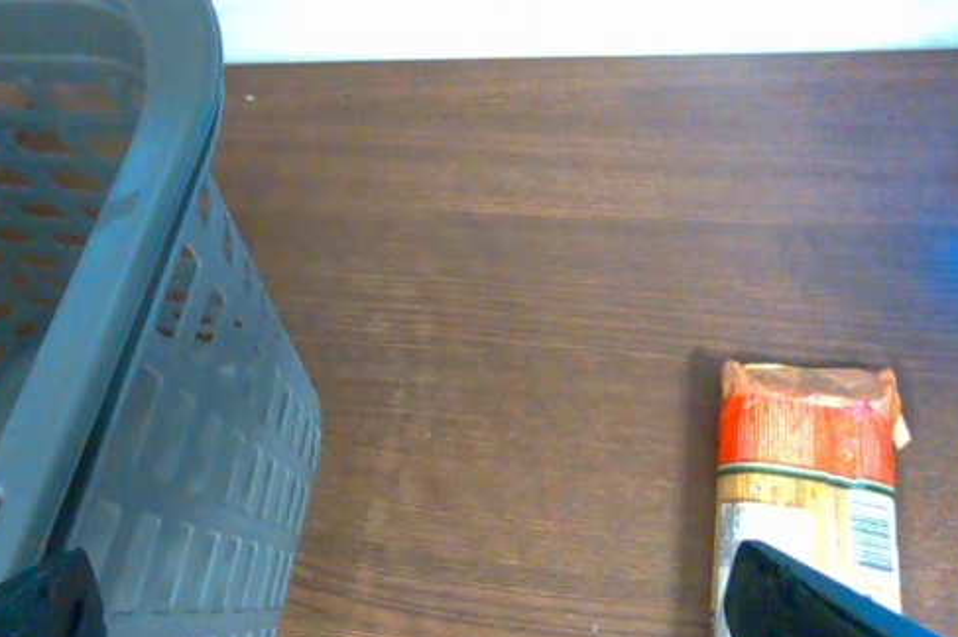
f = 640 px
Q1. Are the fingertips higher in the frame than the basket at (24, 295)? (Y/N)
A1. N.

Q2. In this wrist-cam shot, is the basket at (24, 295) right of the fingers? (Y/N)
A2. N

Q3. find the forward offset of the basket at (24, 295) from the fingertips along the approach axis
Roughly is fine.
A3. 31 cm.

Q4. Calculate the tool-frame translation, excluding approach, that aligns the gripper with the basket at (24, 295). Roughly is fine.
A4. Left 25 cm / down 7 cm.

